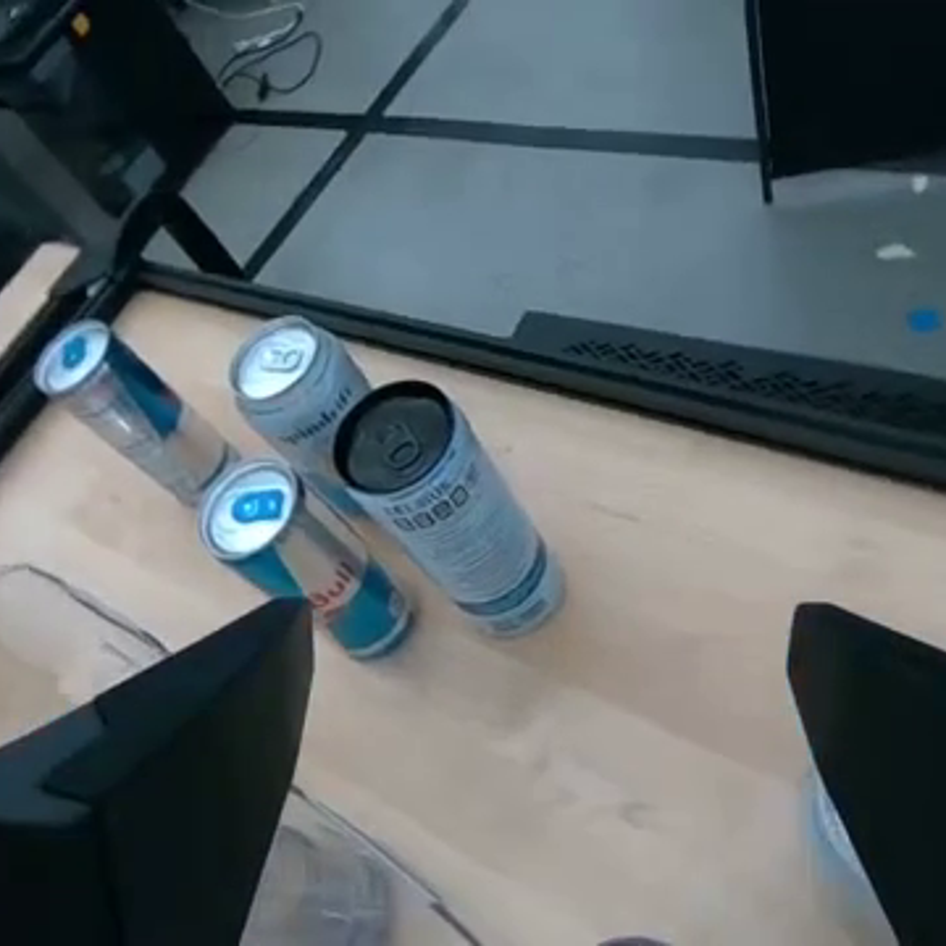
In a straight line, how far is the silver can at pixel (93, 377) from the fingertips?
Approx. 44.9 cm
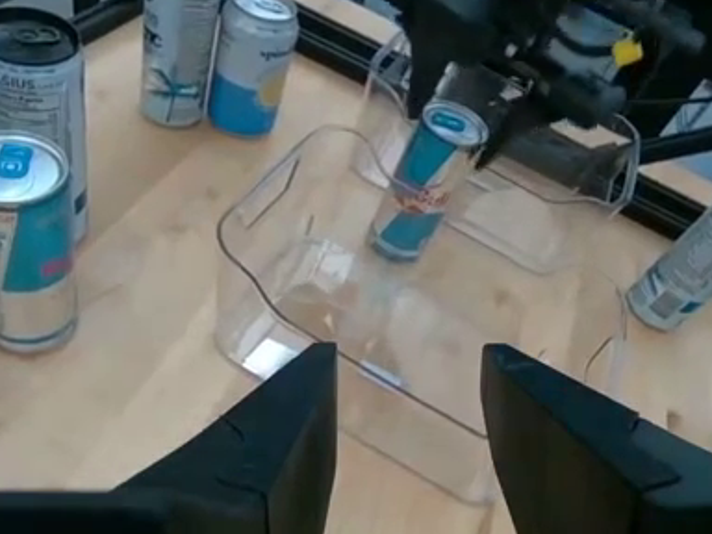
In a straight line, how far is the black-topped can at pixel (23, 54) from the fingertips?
Approx. 31.0 cm
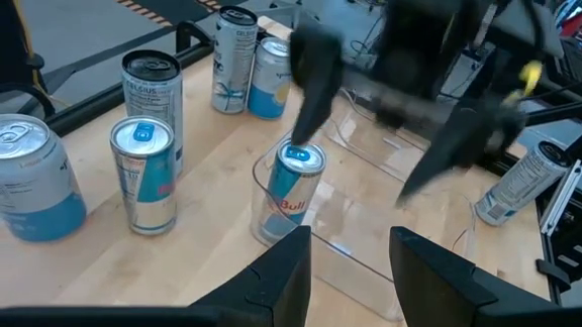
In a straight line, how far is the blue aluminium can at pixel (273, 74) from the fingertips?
Approx. 45.0 cm
